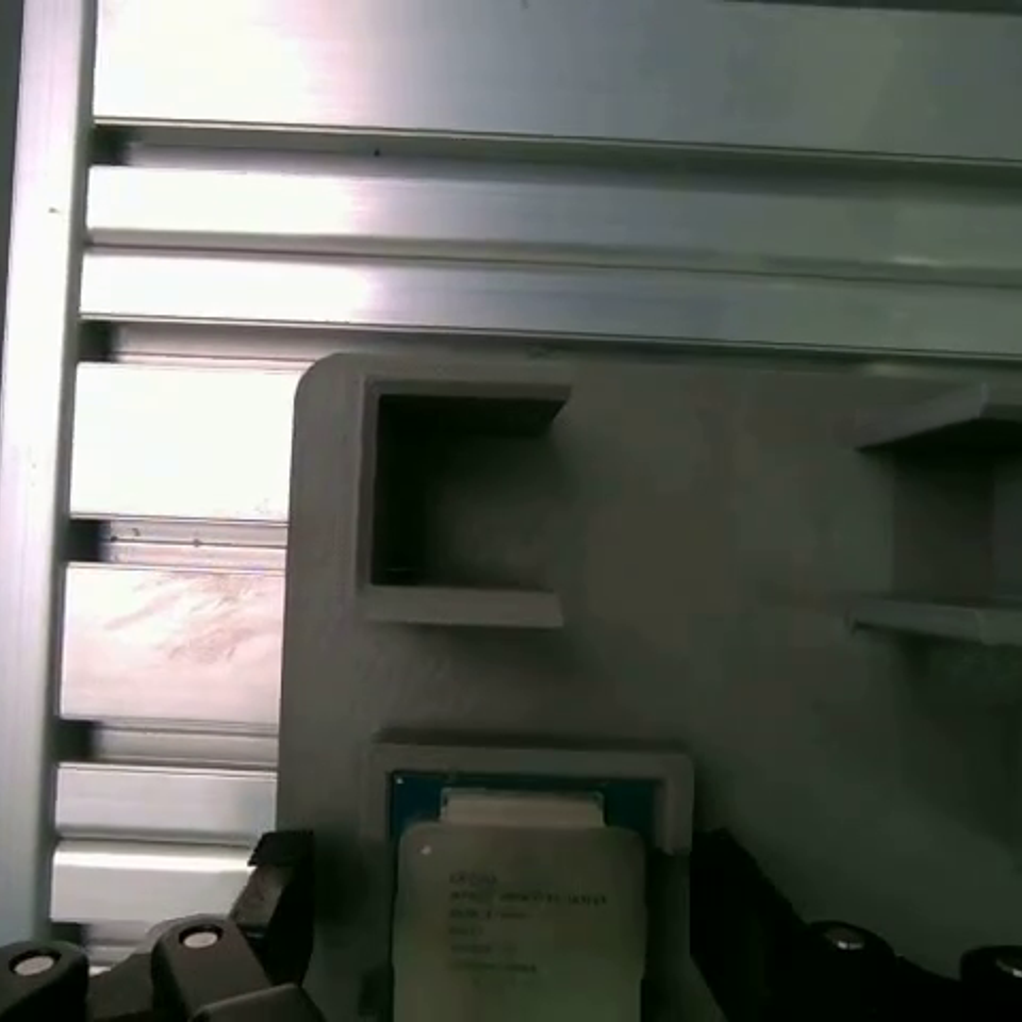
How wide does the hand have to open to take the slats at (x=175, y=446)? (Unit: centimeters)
3 centimeters
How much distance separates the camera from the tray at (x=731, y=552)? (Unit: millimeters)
160 millimeters
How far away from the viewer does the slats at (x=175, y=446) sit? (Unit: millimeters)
168 millimeters
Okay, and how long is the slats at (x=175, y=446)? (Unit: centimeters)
4 centimeters
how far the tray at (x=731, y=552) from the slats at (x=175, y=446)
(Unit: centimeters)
11 centimeters
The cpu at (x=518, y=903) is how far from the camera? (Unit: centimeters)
14 centimeters
